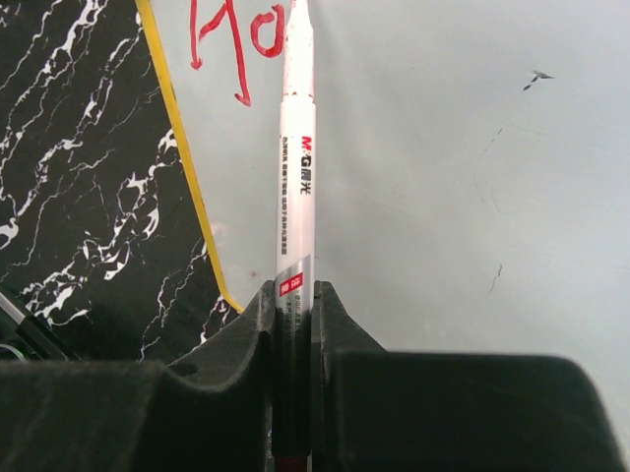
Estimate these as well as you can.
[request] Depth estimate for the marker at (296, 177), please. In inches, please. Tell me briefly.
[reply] It's roughly 4.3 inches from the lens.
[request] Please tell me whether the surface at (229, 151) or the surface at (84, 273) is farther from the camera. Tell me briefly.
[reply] I'd go with the surface at (84, 273).
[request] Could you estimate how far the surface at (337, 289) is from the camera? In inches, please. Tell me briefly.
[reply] About 9.0 inches.
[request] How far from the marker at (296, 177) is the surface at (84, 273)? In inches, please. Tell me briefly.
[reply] That's roughly 13.4 inches.
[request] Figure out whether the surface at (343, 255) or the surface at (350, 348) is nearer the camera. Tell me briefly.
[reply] That's the surface at (350, 348).
